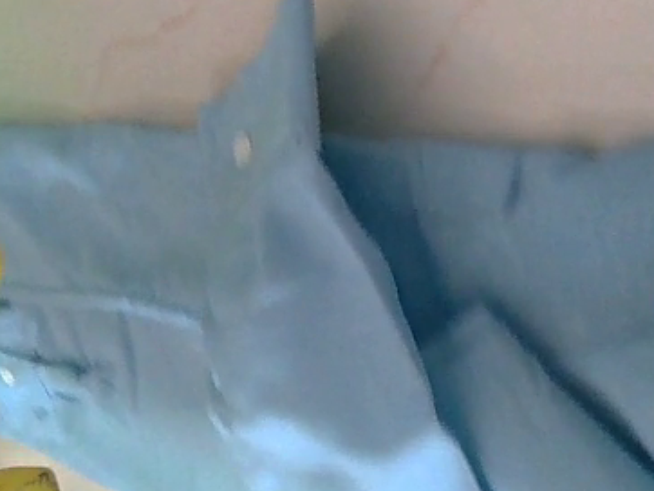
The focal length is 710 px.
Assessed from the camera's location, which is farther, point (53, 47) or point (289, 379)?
point (53, 47)

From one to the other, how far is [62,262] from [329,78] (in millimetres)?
231

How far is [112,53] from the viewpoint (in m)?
0.35

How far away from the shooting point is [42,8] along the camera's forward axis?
380 millimetres

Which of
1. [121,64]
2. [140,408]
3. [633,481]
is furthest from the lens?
[140,408]

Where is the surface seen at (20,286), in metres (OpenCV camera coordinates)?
(-0.190, 0.025, 0.453)

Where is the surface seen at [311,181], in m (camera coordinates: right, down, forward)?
(-0.004, -0.019, 0.217)

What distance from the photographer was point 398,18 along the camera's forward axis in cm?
24.5

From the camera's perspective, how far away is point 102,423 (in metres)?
0.46

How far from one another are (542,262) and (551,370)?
35 millimetres

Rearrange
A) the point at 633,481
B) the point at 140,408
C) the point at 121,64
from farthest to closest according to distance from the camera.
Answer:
the point at 140,408 > the point at 121,64 > the point at 633,481

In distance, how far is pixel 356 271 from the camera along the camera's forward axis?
0.21m

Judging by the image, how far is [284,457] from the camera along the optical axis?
26.2 centimetres

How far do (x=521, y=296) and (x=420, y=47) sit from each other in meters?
0.09

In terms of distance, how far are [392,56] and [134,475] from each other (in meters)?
0.33

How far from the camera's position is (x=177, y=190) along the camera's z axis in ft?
1.14

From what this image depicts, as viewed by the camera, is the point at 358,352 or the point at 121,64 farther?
the point at 121,64

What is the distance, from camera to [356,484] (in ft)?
0.82

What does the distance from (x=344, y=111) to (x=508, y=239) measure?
0.276 feet

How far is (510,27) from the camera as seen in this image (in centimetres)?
22.1

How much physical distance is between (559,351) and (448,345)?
0.115 ft

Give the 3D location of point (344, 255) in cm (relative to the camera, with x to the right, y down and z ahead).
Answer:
(0.6, 0.3, 21.7)
